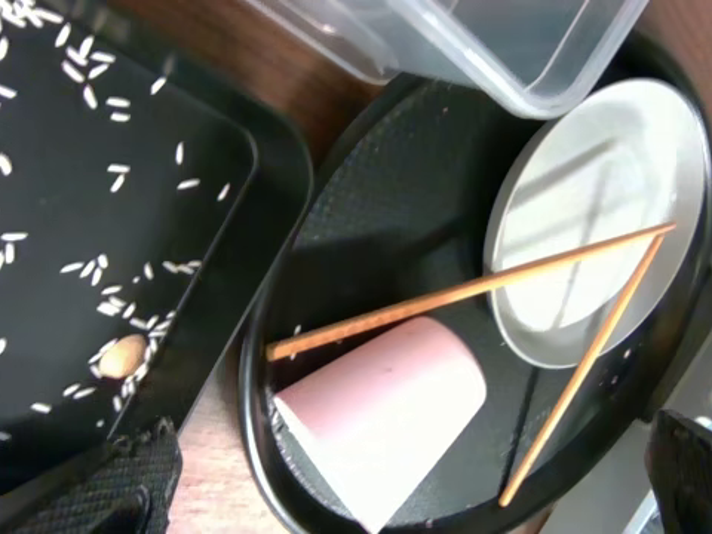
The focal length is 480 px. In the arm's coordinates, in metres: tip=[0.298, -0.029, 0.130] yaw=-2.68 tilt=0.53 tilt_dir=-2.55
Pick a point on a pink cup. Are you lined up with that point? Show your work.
Pink cup: at (377, 413)
Where the gripper would land: (275, 270)
Offset right in the picture ≈ 0.032 m
Offset up in the picture ≈ -0.067 m
Picture right, in the arm's axes = (cos(yaw), sin(yaw)) = (cos(-2.68), sin(-2.68)) = (-0.895, -0.445)
Picture up, in the arm's axes = (-sin(yaw), cos(yaw)) = (0.445, -0.895)
Move = offset right · picture right + offset up · picture up = 0.032 · (-0.895, -0.445) + (-0.067) · (0.445, -0.895) = (-0.058, 0.046) m
Goal = tip + move = (0.298, -0.029) + (-0.058, 0.046) = (0.240, 0.017) m
Length of the move = √((-0.058)² + 0.046²) = 0.074 m
Lined up (within 0.02 m)? 0.074 ≥ 0.02, so no
